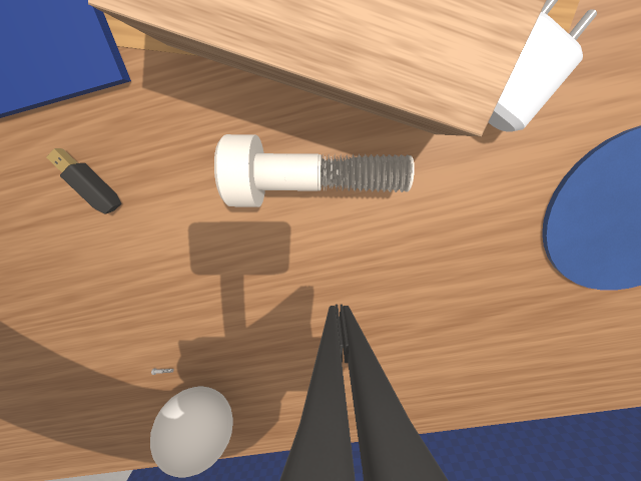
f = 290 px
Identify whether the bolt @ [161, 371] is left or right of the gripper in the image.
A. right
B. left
B
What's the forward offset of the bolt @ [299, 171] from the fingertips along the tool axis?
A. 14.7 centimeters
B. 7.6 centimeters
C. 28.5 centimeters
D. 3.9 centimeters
D
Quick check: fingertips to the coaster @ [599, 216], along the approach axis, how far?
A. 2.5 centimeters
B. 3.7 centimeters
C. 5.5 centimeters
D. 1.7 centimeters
C
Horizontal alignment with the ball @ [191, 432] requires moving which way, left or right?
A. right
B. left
B
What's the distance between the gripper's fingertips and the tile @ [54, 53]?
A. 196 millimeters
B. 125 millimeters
A
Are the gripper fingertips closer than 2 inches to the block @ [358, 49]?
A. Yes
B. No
B
